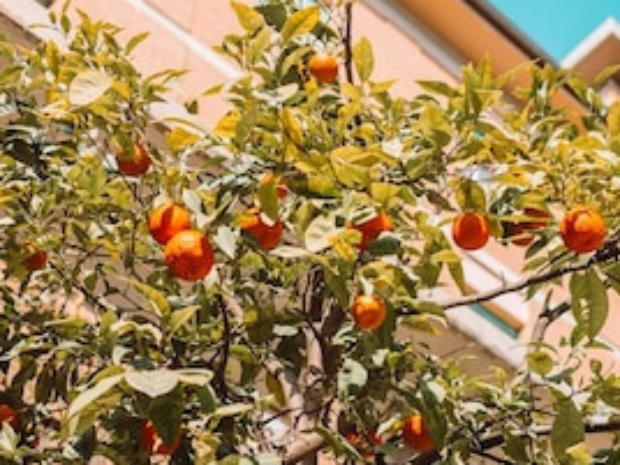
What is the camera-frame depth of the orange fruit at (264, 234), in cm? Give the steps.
Opposite edges: (239, 223), (282, 239)
Physical size across the line of sight ~ 11.1 cm
Size in the image = sqrt((282 - 239)**2 + (239 - 223)**2) = 46 px
Focal length ~ 1240 px
Depth = focal length * physical size / size in the image = 1240 * 11.1 / 46 = 299.2 cm
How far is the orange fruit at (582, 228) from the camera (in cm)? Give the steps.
Opposite edges: (559, 231), (606, 231)
Physical size across the line of sight ~ 11.2 cm
Size in the image = 606 - 559 = 47 px
Depth = focal length * physical size / size in the image = 1240 * 11.2 / 47 = 295.5 cm
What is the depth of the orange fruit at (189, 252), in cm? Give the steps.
Opposite edges: (189, 228), (189, 283)
Physical size across the line of sight ~ 12.2 cm
Size in the image = 283 - 228 = 55 px
Depth = focal length * physical size / size in the image = 1240 * 12.2 / 55 = 275.1 cm
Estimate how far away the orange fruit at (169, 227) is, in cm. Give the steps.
Opposite edges: (150, 235), (186, 209)
Physical size across the line of sight ~ 10.3 cm
Size in the image = sqrt((186 - 150)**2 + (235 - 209)**2) = 44 px
Depth = focal length * physical size / size in the image = 1240 * 10.3 / 44 = 290.3 cm
